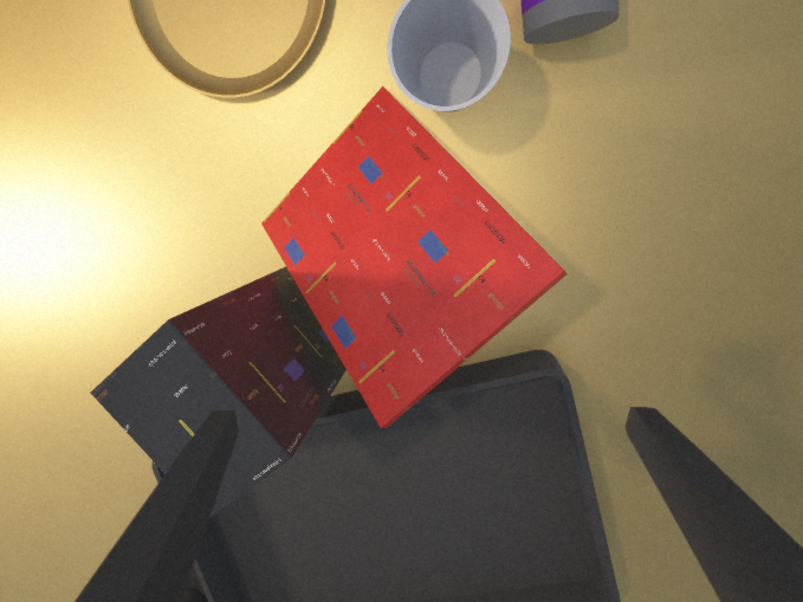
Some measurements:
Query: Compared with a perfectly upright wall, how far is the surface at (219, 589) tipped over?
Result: 0°
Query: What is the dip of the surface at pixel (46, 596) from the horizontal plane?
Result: 0°
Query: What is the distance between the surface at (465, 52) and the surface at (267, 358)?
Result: 29.4 cm
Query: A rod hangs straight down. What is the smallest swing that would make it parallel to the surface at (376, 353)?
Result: 55°
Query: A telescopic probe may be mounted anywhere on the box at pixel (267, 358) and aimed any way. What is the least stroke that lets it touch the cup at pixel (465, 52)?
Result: 17.7 cm
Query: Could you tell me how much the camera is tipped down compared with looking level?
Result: 76°
